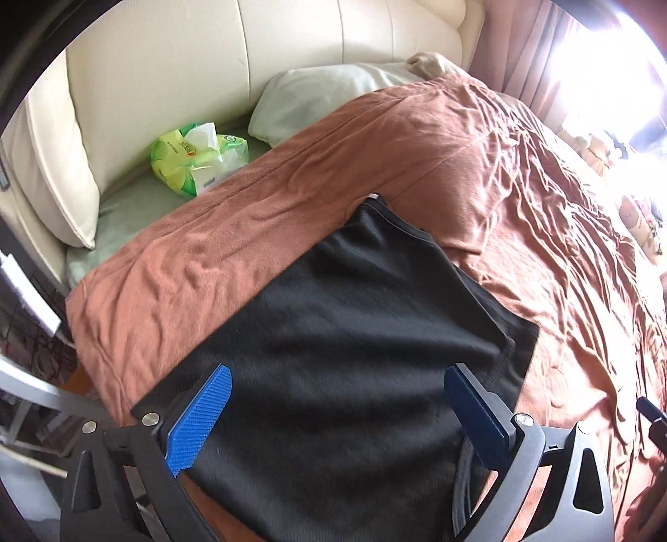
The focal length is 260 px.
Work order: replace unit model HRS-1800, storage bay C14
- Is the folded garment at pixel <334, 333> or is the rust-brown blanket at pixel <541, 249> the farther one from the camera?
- It would be the rust-brown blanket.
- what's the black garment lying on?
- The black garment is lying on the rust-brown blanket.
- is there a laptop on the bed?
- No, no laptop there.
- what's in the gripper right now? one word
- Nothing
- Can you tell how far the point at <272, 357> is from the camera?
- 6.7 in.
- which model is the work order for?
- The work order is for model HRS-1800.
